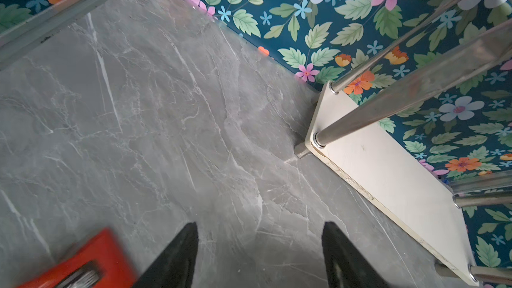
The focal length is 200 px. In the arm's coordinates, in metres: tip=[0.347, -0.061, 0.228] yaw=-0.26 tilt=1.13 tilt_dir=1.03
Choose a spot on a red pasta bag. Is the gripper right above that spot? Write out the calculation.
Red pasta bag: at (96, 272)
Spot straight below the gripper: (180, 248)
Offset right in the image ≈ -0.080 m
Offset up in the image ≈ -0.021 m
Image right, in the arm's axes = (cos(yaw), sin(yaw)) = (cos(-0.26), sin(-0.26)) = (0.966, -0.257)
Image up, in the arm's axes = (-sin(yaw), cos(yaw)) = (0.257, 0.966)
Move = offset right · image right + offset up · image up = -0.080 · (0.966, -0.257) + (-0.021) · (0.257, 0.966) = (-0.083, 0.000) m
New position = tip + move = (0.347, -0.061) + (-0.083, 0.000) = (0.264, -0.061) m
Length of the move = √((-0.083)² + 0.000²) = 0.083 m
Lined up (within 0.02 m)? 0.083 ≥ 0.02, so no
